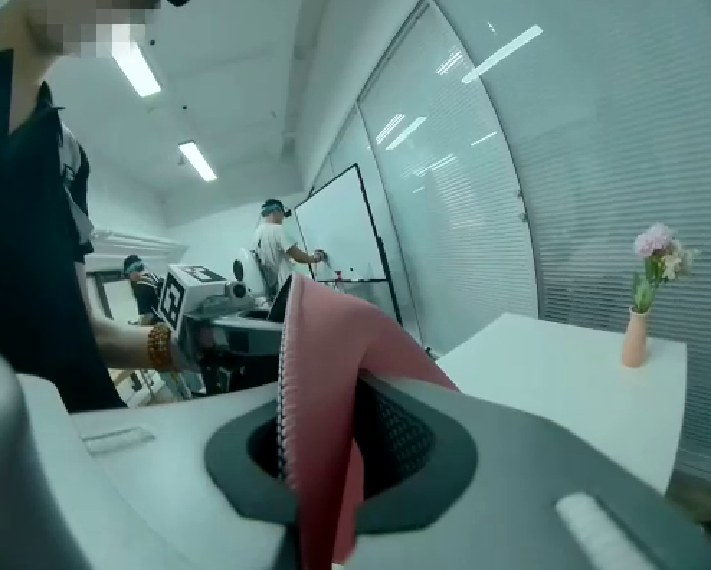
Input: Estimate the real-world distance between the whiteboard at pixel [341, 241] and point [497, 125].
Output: Somewhere around 1.46 m.
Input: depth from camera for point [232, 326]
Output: Maybe 0.19 m.
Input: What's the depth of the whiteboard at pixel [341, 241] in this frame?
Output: Around 1.93 m.
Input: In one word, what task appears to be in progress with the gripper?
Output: Grasping
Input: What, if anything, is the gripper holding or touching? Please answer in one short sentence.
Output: The gripper is holding a pinkish-red, flexible-looking item with a stitched or zippered edge.
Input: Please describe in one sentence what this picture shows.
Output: A wide-angle view from a gripper shows a pinkish-red item in the foreground, several people in a bright room, a whiteboard, and a white table with flowers in a vase.
